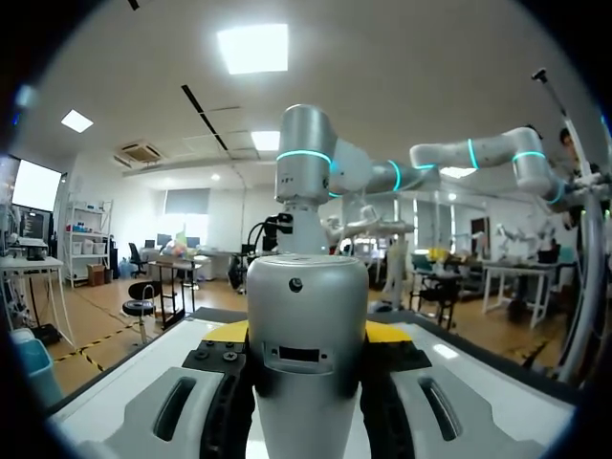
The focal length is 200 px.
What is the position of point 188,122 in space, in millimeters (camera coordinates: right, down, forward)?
(-1733, -1617, 2161)

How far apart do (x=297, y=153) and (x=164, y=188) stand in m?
5.82

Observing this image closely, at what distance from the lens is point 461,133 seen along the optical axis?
205.6 centimetres

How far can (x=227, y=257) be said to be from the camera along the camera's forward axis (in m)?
4.58

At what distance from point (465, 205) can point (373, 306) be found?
4277 millimetres

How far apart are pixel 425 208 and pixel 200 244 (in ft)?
18.10

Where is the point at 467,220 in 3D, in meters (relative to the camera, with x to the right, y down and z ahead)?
(4.073, -0.422, 4.130)

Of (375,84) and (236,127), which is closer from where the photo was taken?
(375,84)

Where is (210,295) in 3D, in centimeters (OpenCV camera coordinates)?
(-181.3, 107.8, 325.3)

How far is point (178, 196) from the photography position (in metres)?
4.32

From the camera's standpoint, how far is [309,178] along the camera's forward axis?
1.056 feet

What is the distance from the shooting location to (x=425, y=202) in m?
4.42

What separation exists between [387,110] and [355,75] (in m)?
0.72

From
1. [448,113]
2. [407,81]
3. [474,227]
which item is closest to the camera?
[407,81]

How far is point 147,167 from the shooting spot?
3244 mm

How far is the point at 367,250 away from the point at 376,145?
96.22 inches

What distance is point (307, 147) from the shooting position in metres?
0.32

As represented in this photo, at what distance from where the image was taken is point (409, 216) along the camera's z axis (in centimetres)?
461.0

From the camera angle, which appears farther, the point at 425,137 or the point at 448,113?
the point at 425,137

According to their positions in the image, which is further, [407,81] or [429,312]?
[429,312]

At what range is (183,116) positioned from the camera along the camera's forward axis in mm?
1970

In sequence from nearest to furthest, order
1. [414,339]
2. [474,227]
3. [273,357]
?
[273,357] → [414,339] → [474,227]

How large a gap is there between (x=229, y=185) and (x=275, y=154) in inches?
65.86
